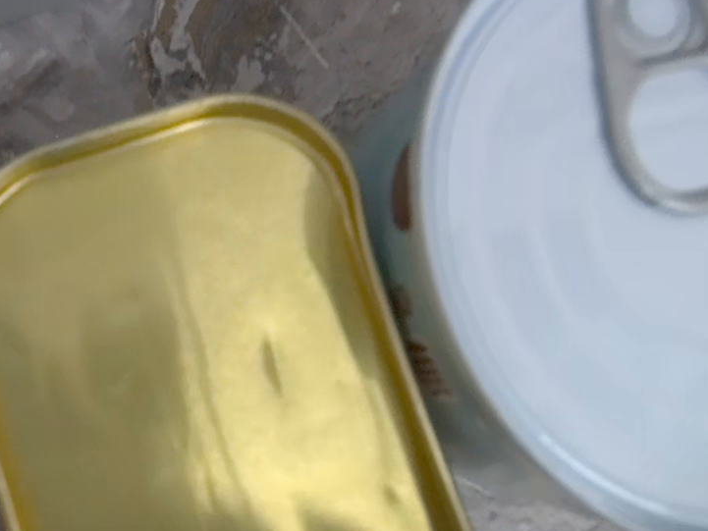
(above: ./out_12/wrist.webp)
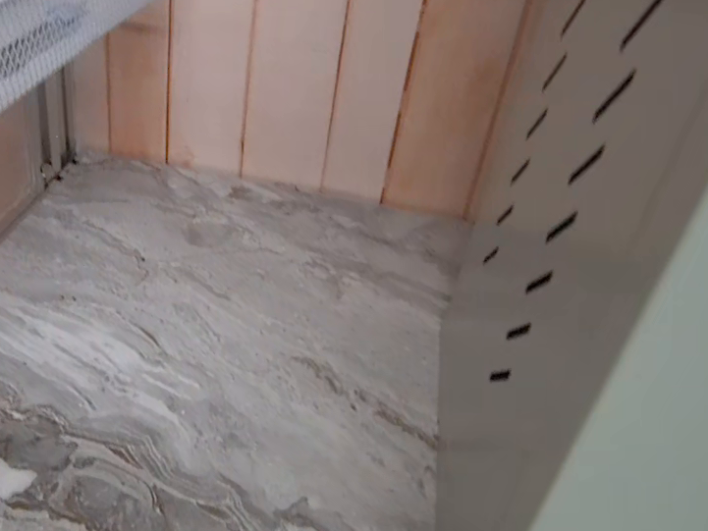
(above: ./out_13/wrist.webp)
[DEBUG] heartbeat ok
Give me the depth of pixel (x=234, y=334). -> 38.3 centimeters.
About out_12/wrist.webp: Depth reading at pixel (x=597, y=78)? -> 9.0 centimeters.
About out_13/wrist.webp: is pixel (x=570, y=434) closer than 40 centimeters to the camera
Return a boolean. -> True
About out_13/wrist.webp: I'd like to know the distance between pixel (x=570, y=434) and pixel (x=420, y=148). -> 37.8 centimeters.
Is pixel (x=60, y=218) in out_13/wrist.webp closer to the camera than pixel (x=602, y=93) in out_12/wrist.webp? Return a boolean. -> False
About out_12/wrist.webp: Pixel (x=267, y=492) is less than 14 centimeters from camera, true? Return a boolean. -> True
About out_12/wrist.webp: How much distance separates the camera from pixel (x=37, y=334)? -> 7.5 centimeters.
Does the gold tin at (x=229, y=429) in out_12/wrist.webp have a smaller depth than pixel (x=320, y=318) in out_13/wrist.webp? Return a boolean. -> True
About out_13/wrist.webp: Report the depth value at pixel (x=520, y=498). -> 20.6 centimeters.
